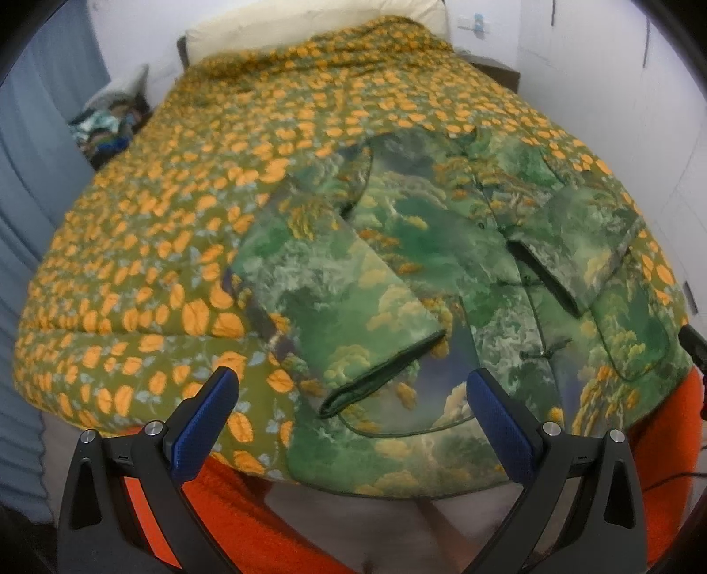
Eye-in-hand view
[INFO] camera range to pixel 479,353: 25 cm.
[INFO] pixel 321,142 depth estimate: 54 cm.
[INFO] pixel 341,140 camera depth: 53 cm.
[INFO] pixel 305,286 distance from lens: 29 cm.
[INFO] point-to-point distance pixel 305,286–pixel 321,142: 41 cm.
